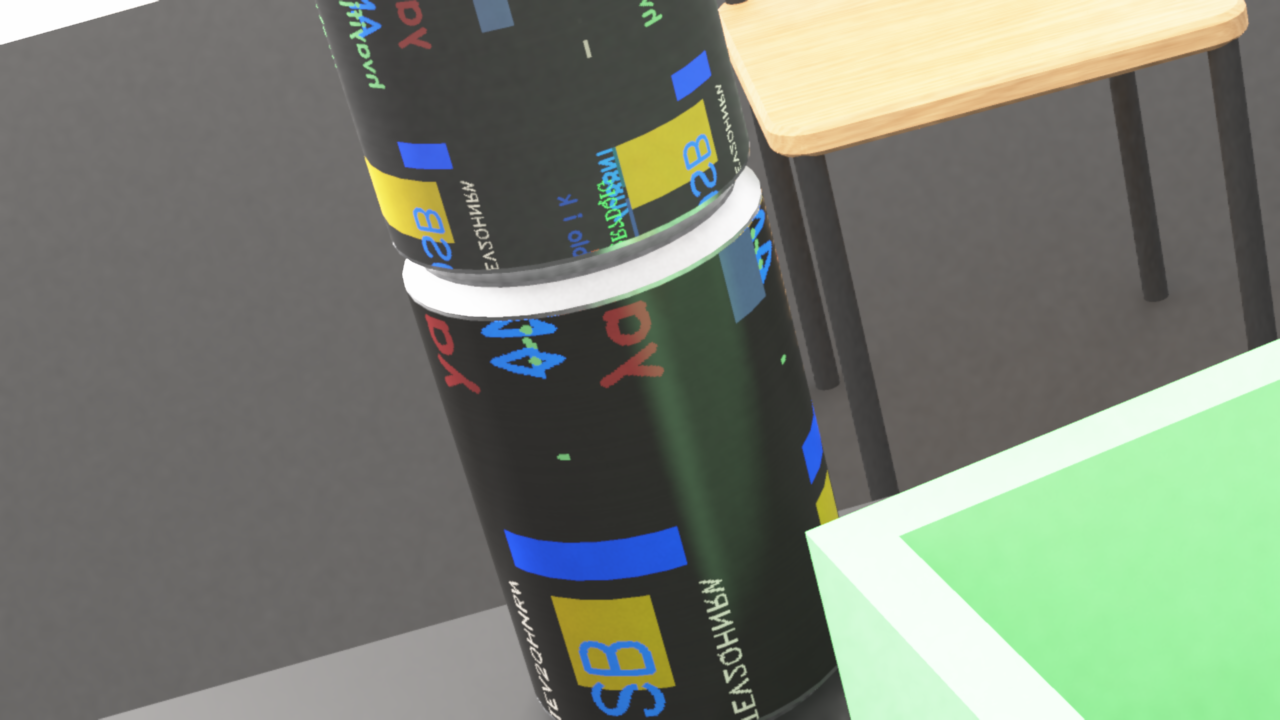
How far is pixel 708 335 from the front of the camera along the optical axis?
435 millimetres

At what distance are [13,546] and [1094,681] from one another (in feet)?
7.939

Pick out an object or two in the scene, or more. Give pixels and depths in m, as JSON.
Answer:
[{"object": "can", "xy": [645, 471], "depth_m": 0.441}]

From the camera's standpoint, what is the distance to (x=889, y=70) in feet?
6.783

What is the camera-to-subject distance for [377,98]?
420mm

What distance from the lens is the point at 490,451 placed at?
17.72 inches

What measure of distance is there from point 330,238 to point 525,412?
9.550 feet

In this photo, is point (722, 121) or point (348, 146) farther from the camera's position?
point (348, 146)

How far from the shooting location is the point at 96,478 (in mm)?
2791

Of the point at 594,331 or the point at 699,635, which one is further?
the point at 699,635

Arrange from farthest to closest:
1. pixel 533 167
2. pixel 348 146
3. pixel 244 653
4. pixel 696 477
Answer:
pixel 348 146 > pixel 244 653 > pixel 696 477 > pixel 533 167

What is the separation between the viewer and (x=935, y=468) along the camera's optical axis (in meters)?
2.335

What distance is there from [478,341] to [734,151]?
0.061 metres

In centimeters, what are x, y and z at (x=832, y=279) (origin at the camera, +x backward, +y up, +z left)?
(-206.3, 7.3, -17.4)

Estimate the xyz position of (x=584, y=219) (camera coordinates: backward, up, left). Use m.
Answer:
(-0.419, 0.026, 0.010)

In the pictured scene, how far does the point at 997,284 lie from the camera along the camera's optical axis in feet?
8.753

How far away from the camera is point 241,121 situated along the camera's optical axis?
153.28 inches

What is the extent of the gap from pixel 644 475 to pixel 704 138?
66 millimetres
